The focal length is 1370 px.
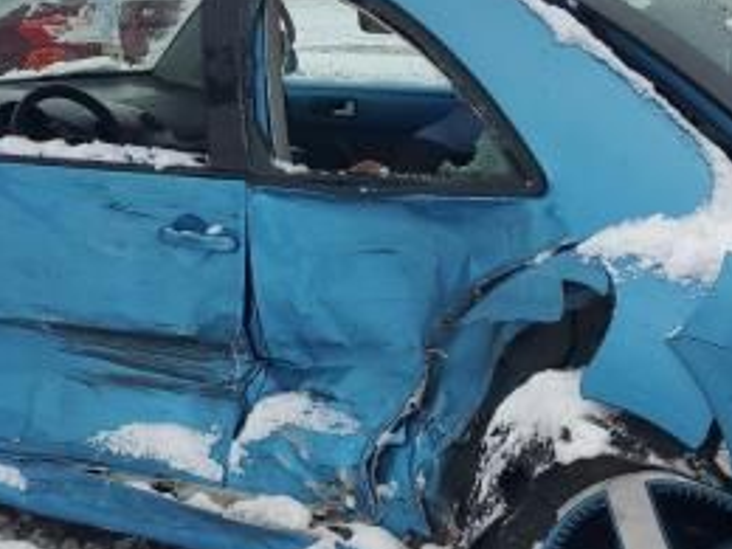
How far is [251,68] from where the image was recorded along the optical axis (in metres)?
2.98

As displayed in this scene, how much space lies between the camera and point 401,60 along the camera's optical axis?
3198 millimetres

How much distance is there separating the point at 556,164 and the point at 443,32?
1.22 feet

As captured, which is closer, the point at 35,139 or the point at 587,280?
the point at 587,280

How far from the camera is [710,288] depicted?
2.35 m

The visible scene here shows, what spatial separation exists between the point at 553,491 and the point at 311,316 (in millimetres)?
662

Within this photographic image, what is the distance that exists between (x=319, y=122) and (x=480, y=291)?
2.95 feet

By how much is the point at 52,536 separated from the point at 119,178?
3.41ft

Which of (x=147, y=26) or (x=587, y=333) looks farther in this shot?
(x=147, y=26)

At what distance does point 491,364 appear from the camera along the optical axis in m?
2.67

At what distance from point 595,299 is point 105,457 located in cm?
127

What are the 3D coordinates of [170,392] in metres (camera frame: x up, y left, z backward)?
(-0.27, 0.44, -3.07)

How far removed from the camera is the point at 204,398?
3033mm

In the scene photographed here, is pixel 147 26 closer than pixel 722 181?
No

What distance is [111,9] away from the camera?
13.7 feet

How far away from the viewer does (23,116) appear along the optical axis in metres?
3.51

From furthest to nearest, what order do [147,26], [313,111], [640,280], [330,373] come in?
[147,26] → [313,111] → [330,373] → [640,280]

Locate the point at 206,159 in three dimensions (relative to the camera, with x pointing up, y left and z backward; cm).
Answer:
(25, 34, -299)

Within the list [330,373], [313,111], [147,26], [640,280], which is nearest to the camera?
[640,280]

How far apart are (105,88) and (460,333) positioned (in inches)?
67.4

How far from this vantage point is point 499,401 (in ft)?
8.74

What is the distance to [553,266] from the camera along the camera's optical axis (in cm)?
256

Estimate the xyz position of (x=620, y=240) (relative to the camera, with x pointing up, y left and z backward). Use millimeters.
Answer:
(61, -465, -2504)
